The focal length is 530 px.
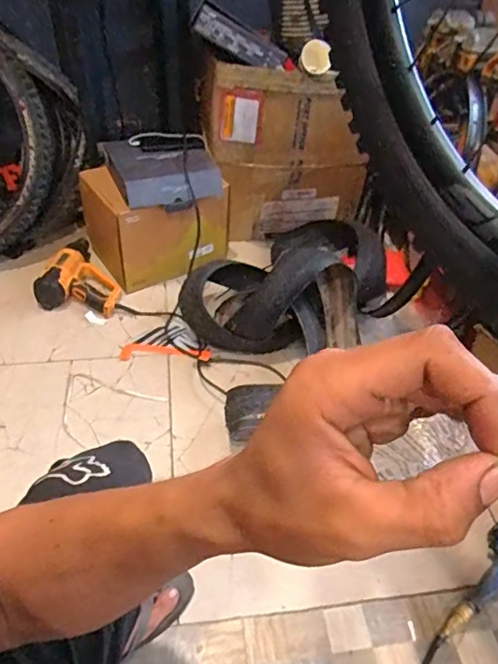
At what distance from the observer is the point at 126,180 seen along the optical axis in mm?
1249

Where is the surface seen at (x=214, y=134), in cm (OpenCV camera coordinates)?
(-8.7, -50.5, 134.8)

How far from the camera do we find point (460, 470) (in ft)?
0.576

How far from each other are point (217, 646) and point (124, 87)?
5.043ft

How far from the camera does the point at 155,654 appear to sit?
0.806 metres

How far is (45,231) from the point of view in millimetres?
1550

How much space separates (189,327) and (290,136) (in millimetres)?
566

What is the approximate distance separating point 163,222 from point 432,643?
40.92 inches

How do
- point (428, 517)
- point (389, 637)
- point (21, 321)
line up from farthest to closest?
point (21, 321) → point (389, 637) → point (428, 517)

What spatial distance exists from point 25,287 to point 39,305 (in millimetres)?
84

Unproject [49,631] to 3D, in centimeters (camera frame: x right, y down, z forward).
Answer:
(-12.5, 18.8, 33.1)

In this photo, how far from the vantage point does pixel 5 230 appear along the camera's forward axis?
138.0 cm

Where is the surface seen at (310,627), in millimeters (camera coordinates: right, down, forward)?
(98, 476, 848)

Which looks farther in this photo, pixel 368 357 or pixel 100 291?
pixel 100 291

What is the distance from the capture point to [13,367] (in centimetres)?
121.6

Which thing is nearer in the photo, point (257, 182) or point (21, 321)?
point (21, 321)

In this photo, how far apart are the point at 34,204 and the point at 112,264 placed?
0.293 m

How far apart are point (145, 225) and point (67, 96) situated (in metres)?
0.544

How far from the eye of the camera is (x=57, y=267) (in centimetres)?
137.6

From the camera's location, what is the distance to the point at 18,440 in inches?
42.92

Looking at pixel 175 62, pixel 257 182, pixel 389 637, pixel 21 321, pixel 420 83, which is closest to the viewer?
pixel 420 83

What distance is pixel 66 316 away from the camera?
1.332 metres

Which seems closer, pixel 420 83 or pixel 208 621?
pixel 420 83
